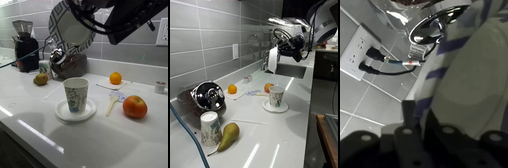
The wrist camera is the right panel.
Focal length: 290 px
**Compute the depth of the bowl at pixel (495, 62) in camera coordinates. Report lengths in m.**
roughly 0.186 m

**Based on this photo, what's the distance between the point at (505, 57) and the bowl at pixel (495, 62)? Report lengths in m.**
roughly 0.007 m

**If you measured straight from the point at (377, 54) to the point at (353, 70) with a ruler, what would you get? Report lengths in m.**
roughly 0.070 m

**depth of the point at (505, 57)
Report lengths in m.**
roughly 0.187 m

**0.2 m: is the point at (405, 19) farther than that from the camera? (Y/N)**
Y

**Estimate the distance between the camera and the point at (353, 70). Report lengths in m.**
roughly 0.684 m

**How far into the scene is the point at (402, 134), counting from the camera? Report lengths in m.**
roughly 0.125 m

**quick check: the point at (377, 54) or the point at (430, 97) closer to cam?**
the point at (430, 97)

